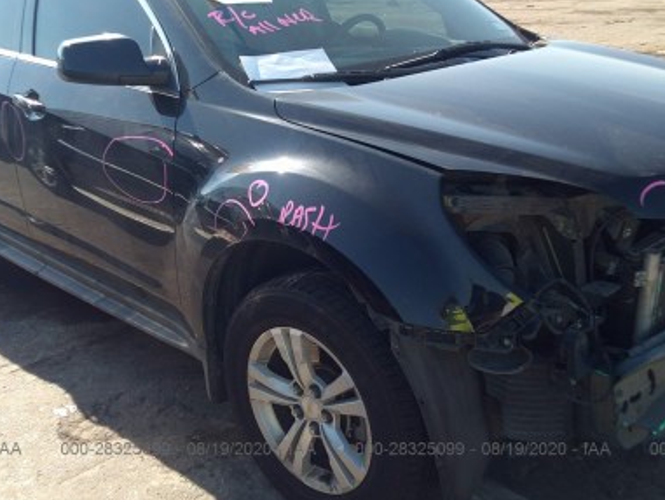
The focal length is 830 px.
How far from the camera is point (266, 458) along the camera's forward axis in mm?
2813

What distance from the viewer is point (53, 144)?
3.34 meters

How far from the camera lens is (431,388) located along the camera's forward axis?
2.20m

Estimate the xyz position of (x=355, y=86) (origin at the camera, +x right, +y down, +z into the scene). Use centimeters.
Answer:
(8, -54, 272)

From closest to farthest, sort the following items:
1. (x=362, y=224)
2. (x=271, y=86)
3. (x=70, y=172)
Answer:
(x=362, y=224) → (x=271, y=86) → (x=70, y=172)

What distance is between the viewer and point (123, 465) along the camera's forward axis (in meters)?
3.07

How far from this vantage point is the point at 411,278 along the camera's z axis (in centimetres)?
215

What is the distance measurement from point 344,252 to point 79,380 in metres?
1.93

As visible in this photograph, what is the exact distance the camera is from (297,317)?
244 cm

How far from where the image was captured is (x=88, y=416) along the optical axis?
3399mm

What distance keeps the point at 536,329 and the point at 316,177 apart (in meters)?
0.75

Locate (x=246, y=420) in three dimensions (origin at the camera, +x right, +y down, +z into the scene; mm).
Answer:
(-291, 579, 2829)

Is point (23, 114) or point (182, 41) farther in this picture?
point (23, 114)

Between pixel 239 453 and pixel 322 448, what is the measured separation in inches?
21.4

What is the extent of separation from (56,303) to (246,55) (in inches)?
89.8

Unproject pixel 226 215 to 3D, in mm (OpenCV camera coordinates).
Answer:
(-333, -107, 2587)

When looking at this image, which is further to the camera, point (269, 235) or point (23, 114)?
point (23, 114)

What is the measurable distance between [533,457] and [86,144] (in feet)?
6.49

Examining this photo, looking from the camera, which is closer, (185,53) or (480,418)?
(480,418)

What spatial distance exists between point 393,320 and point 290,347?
0.46m

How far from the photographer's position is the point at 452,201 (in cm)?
219

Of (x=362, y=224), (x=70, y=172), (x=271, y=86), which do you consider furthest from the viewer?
(x=70, y=172)

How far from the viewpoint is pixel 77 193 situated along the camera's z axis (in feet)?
10.8
